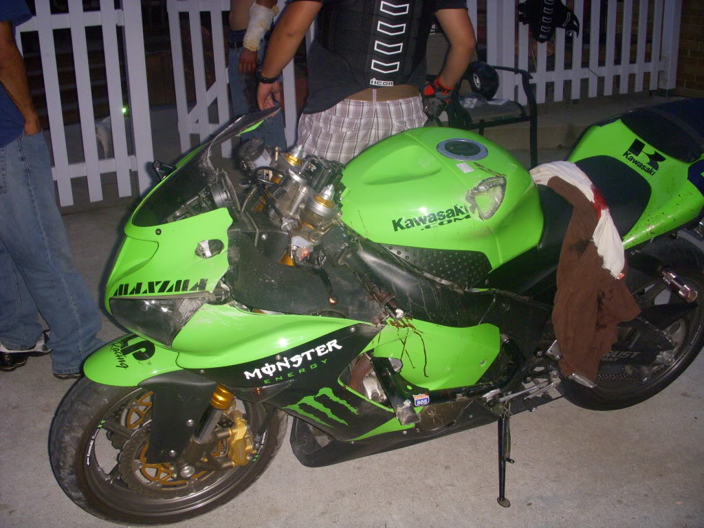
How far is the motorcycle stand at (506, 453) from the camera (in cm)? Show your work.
Endpoints: (505, 411), (505, 507)
Actual size ≈ 25.7 cm
Size in the image = 507 − 411 = 96 px
Focal length ≈ 770 px
Depth = focal length × actual size ÷ size in the image = 770 × 25.7 ÷ 96 = 206.1 cm
